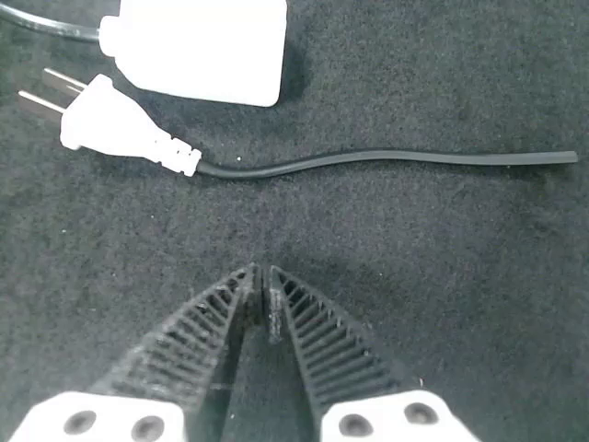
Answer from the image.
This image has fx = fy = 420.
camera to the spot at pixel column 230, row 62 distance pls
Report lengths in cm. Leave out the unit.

11.8

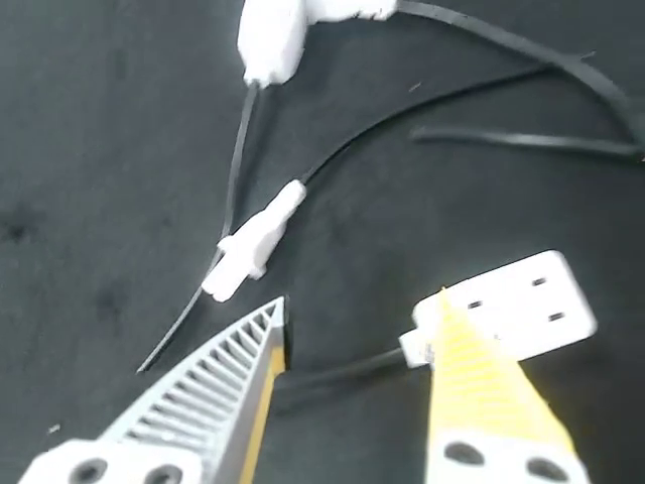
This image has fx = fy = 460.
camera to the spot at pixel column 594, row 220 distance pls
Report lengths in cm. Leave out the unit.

17.3

